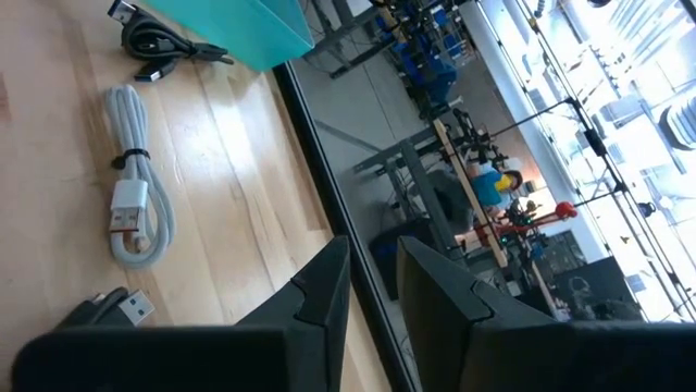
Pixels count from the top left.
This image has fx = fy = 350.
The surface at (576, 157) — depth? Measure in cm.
I'd say 357.0 centimetres.
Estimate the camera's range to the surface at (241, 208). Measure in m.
About 0.277 metres from the camera.
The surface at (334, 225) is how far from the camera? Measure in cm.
It's roughly 40.2 centimetres from the lens.
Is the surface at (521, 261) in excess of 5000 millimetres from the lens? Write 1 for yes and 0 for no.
0
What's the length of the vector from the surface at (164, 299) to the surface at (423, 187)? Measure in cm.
Close to 259.0 centimetres.
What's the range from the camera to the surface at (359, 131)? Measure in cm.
The surface at (359, 131) sits about 352.4 centimetres away.
